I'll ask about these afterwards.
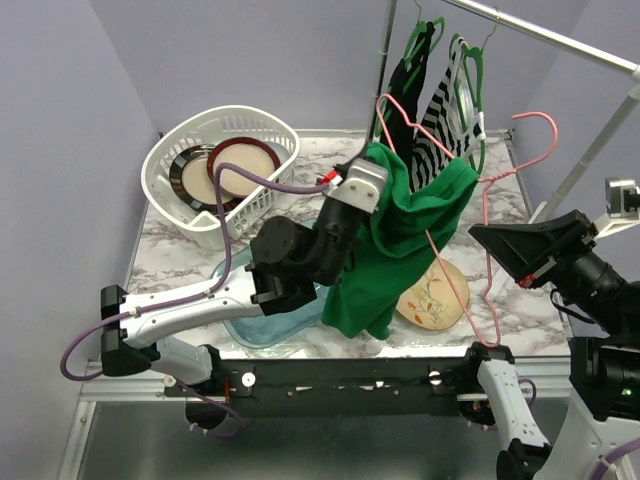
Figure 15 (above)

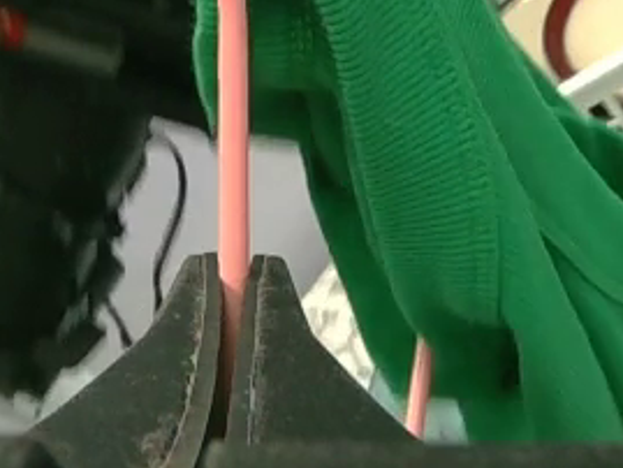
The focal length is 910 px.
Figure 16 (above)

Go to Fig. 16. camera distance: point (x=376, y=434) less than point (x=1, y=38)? yes
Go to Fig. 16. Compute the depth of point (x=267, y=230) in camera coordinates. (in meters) 1.010
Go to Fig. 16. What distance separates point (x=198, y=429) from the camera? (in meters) 0.080
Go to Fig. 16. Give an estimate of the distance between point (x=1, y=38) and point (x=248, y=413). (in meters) 0.190
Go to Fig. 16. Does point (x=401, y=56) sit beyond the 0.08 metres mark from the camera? yes
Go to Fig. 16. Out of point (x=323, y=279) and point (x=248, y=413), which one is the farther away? point (x=323, y=279)
